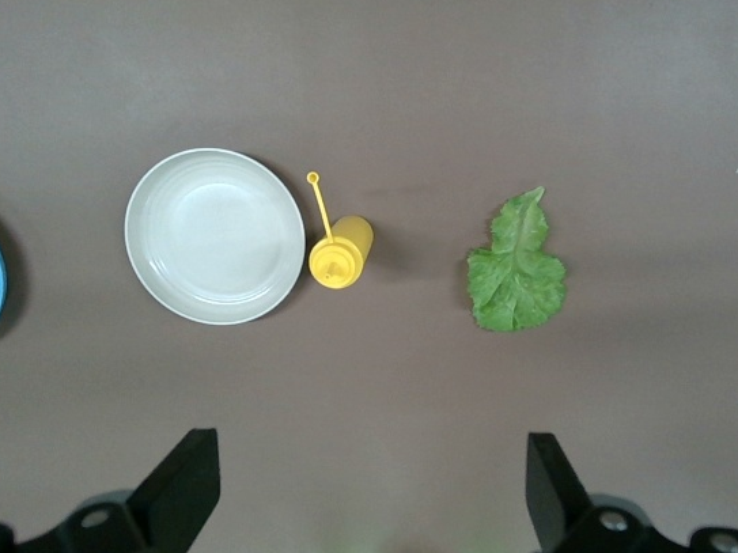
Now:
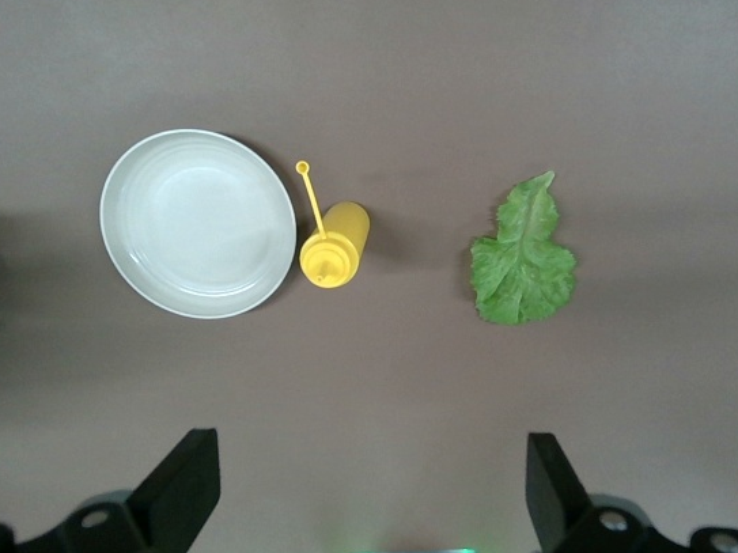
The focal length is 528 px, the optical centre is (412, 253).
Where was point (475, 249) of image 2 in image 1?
[471, 259]
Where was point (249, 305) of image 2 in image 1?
[259, 312]
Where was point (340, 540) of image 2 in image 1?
[343, 547]
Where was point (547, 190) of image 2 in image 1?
[537, 204]
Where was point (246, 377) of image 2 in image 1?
[255, 382]
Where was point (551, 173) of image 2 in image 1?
[540, 188]
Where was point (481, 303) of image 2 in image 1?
[478, 311]
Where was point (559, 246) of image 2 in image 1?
[549, 256]
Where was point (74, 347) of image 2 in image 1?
[93, 353]
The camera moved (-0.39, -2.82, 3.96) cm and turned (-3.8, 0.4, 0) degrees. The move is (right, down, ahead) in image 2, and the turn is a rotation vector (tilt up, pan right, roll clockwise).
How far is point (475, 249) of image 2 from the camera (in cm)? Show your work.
Match in image 1: (471, 259)
Lens distortion: small
Corrected for the turn = (471, 259) rotated by (3.8, -0.4, 0) degrees = (467, 224)
Parallax in y = 224 - 249 = -25 px
Pixels from centre = 224 - 253 = -29 px
Depth = (focal length * move down - pixels from centre * move ahead) / parallax = (528 * (-2.82) - (-29) * 3.96) / (-25) = (-1488.96 - (-114.84)) / (-25) = -1374.12 / (-25) = 55.0 cm
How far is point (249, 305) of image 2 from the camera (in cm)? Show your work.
Match in image 1: (259, 312)
Lens distortion: small
Corrected for the turn = (259, 312) rotated by (3.8, -0.4, 0) degrees = (256, 277)
Parallax in y = 277 - 305 = -28 px
Pixels from centre = 277 - 253 = 24 px
Depth = (focal length * move down - pixels from centre * move ahead) / parallax = (528 * (-2.82) - 24 * 3.96) / (-28) = (-1488.96 - 95.04) / (-28) = -1584 / (-28) = 56.6 cm
